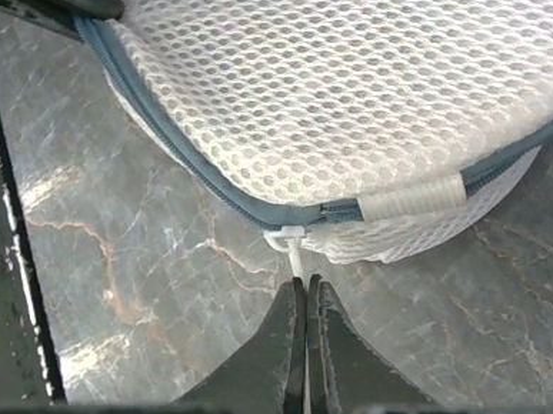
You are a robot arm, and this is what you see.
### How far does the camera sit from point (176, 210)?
31.5 centimetres.

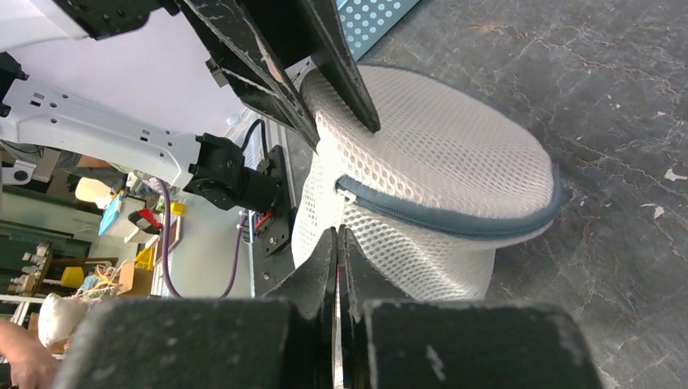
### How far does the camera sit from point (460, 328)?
3.2 centimetres.

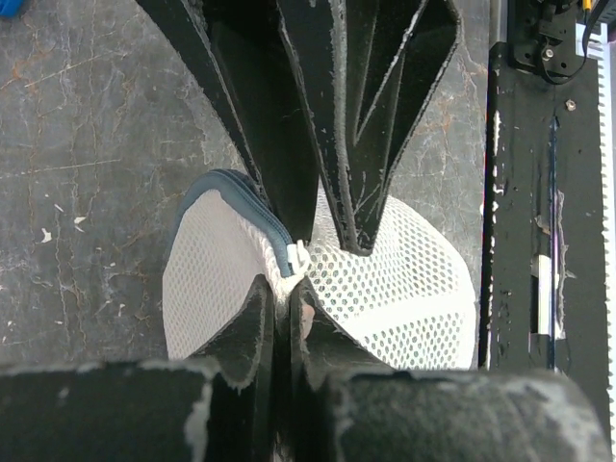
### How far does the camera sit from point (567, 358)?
36.3 centimetres.

